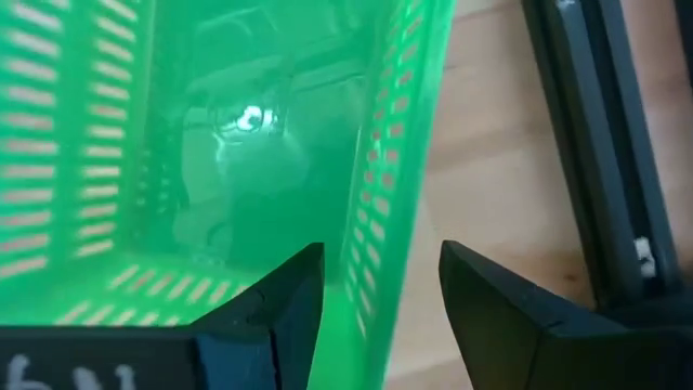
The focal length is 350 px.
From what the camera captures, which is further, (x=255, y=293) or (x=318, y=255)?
(x=318, y=255)

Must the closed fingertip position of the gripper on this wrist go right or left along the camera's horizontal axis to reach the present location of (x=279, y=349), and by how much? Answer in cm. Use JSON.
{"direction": "left", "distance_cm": 2.3}

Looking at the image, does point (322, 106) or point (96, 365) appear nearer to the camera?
point (96, 365)

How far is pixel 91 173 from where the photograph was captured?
0.410ft

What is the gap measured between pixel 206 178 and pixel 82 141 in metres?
0.042

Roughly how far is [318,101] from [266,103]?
20 millimetres

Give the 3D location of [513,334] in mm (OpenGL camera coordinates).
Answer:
(31, -27, -67)

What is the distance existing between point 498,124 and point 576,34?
40 mm

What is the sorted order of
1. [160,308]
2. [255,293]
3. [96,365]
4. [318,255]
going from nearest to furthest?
1. [96,365]
2. [255,293]
3. [318,255]
4. [160,308]

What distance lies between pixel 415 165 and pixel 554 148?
9.2 cm

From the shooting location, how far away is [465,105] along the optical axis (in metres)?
0.143

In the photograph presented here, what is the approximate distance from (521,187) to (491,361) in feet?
0.297

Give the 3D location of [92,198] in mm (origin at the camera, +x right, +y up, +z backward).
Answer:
(-96, -1, -127)

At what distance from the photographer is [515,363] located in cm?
6.7

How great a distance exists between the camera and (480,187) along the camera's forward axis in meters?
0.146

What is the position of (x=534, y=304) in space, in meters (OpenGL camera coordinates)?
(0.034, -0.021, -0.066)

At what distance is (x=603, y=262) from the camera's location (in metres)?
0.143

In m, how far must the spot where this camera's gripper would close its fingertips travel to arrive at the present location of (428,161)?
0.053

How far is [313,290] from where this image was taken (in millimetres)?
82

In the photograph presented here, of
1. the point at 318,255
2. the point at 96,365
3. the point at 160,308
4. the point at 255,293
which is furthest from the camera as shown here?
the point at 160,308

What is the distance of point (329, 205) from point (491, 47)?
0.300 ft

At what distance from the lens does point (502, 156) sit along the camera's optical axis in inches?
5.71

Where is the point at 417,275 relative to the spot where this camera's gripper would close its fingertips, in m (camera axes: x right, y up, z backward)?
(0.017, -0.016, -0.041)

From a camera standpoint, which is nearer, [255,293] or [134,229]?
[255,293]

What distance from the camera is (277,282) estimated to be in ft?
0.241

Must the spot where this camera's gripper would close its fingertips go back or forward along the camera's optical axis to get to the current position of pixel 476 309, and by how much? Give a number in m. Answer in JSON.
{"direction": "back", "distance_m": 0.027}

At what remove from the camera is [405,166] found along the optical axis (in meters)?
0.087
